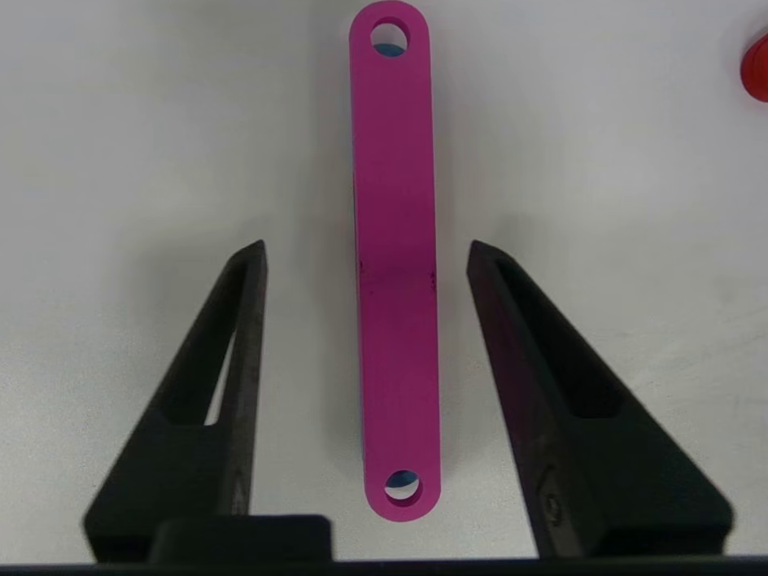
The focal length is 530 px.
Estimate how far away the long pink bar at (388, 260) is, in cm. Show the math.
Actual span ~ 1.9 cm
Edges: (358, 262), (435, 259)
Span in pixels = sqrt((435 - 358)**2 + (262 - 259)**2) = 77 px
Distance = focal length * actual span / span in pixels = 530 * 1.9 / 77 = 13.1 cm
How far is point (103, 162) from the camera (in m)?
0.14
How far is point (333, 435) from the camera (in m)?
0.14
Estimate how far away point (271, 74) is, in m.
0.14
